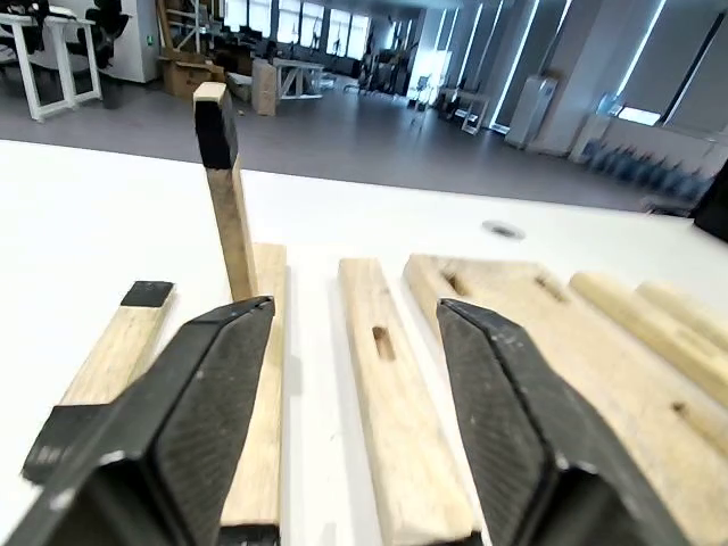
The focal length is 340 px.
- Estimate the distance that separates point column 265, row 287 and point column 514, row 273. (Unit: inches) Answer in a sentence.
- Taking depth into account, point column 265, row 287 and point column 514, row 273 are 8.5 in apart.
- Determine whether point column 445, row 526 or point column 398, row 300 is closer to the camera. Answer in a sentence.
- The nearer to the camera, of point column 445, row 526 and point column 398, row 300, is point column 445, row 526.
- Point column 228, row 353 — depth (inches)? Answer in a sentence.
- As far as I can tell, point column 228, row 353 is 2.8 in from the camera.
- Camera-to-point column 514, row 273 range (inches)? Answer in a sentence.
- The estimated depth of point column 514, row 273 from the camera is 12.1 in.
